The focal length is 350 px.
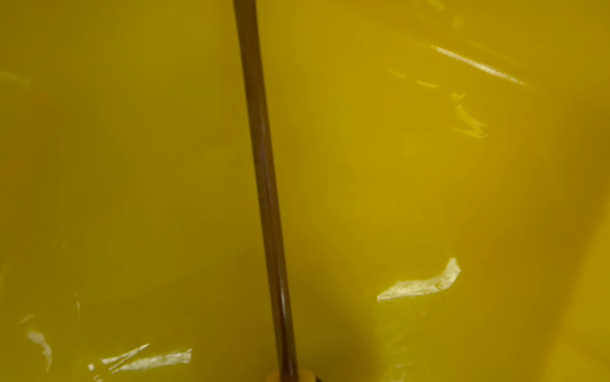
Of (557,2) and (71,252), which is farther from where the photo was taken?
(71,252)

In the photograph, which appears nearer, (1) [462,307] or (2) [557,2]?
(2) [557,2]

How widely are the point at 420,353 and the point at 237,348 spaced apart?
0.05m

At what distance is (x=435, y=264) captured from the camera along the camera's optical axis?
3.69 inches

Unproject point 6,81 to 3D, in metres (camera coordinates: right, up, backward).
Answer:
(-0.060, 0.020, -0.078)

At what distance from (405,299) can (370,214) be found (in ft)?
0.08

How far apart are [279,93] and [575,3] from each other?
0.06m

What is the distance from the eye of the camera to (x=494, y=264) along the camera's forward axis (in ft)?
0.31

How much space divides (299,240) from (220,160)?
26 mm

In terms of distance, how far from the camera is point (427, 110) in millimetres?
85

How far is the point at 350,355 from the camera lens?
0.10m

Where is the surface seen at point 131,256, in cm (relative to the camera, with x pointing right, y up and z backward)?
(-4.3, -1.6, -9.0)

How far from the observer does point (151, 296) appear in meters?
0.09

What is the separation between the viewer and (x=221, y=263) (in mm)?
91

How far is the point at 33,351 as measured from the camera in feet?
0.30

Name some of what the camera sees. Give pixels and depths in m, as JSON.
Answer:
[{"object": "screwdriver", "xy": [264, 175], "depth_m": 0.083}]

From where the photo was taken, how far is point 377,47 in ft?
0.27
